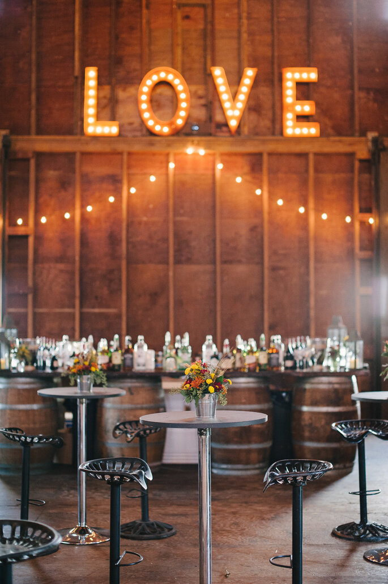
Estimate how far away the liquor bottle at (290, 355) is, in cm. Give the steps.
Opposite edges: (288, 340), (290, 370)
Real size: about 30.4 cm
Size in pixels = sqrt((290 - 288)^2 + (370 - 340)^2) = 30 px
Focal length: about 630 px
Depth = focal length * real size / size in pixels = 630 * 30.4 / 30 = 638.4 cm
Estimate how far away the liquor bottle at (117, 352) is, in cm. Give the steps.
Opposite edges: (116, 334), (116, 370)
Real size: about 36.8 cm
Size in pixels = 370 - 334 = 36 px
Depth = focal length * real size / size in pixels = 630 * 36.8 / 36 = 644.0 cm
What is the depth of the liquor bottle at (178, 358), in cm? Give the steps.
Opposite edges: (177, 334), (180, 369)
Real size: about 35.3 cm
Size in pixels = sqrt((180 - 177)^2 + (369 - 334)^2) = 35 px
Depth = focal length * real size / size in pixels = 630 * 35.3 / 35 = 635.4 cm
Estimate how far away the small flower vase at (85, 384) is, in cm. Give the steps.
Opposite edges: (84, 375), (84, 392)
Real size: about 12.0 cm
Size in pixels = 392 - 375 = 17 px
Depth = focal length * real size / size in pixels = 630 * 12.0 / 17 = 444.7 cm
